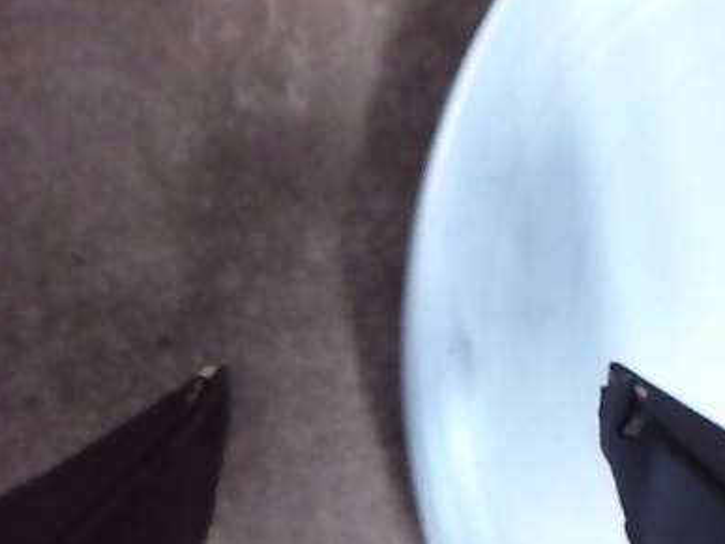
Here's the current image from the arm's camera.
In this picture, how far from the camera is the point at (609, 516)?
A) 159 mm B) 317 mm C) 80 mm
A)
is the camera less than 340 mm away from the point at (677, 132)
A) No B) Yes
B)
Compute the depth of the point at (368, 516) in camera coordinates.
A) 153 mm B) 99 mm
A)
